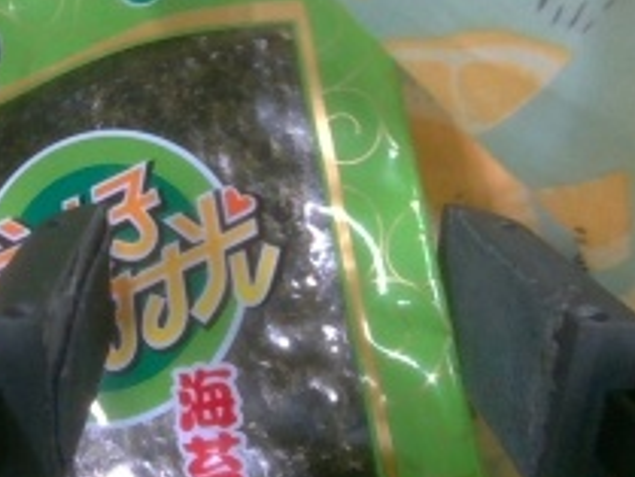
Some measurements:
green seaweed packet pixel = column 177, row 299
the spot at pixel column 89, row 65 depth value (millimetres) = 115
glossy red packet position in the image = Not in the image
